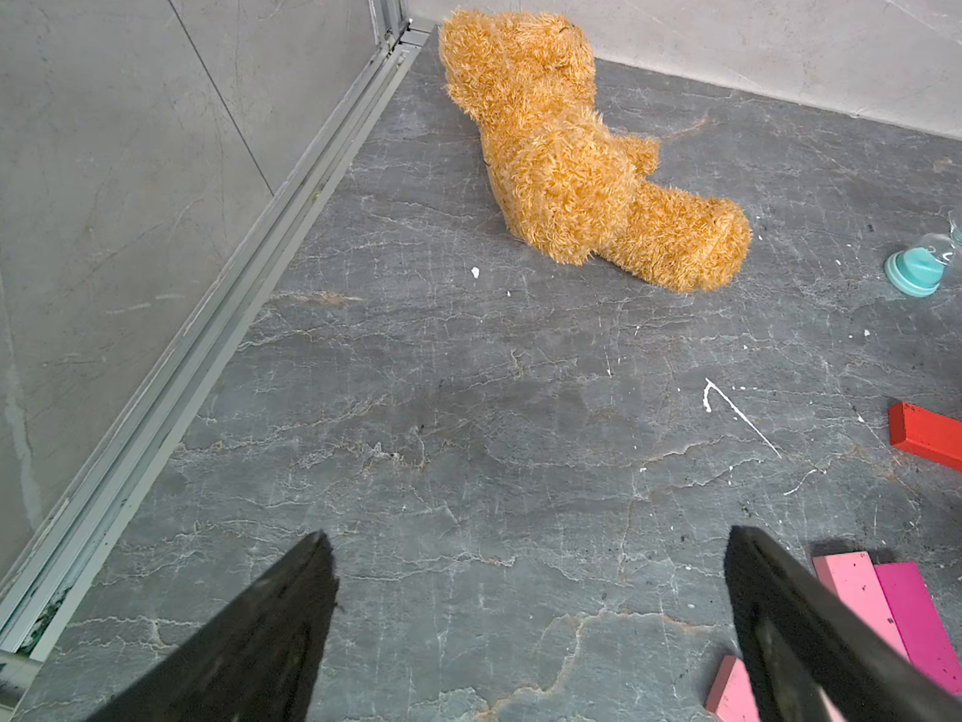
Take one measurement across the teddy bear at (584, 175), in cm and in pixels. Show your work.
Actual span ~ 23.8 cm
Opposite edges: (446, 19), (688, 291)
Apparent span = sqrt((688 - 446)**2 + (291 - 19)**2) = 364 px
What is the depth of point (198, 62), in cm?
32.8
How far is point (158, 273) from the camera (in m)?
0.335
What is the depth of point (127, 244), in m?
0.306
